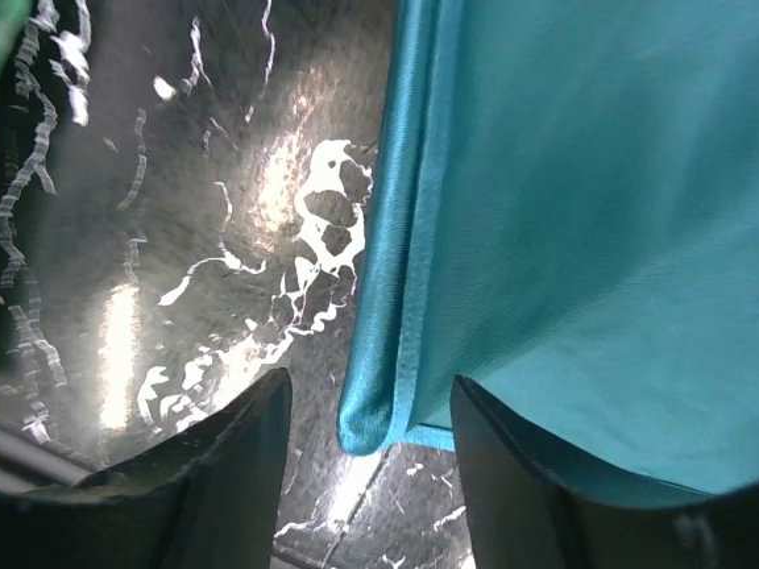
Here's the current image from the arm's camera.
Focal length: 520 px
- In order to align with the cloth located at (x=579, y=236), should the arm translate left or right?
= right
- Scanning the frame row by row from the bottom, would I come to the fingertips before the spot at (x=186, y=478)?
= no
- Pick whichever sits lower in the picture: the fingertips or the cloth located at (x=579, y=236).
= the fingertips
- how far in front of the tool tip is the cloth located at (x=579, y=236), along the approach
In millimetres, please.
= 32
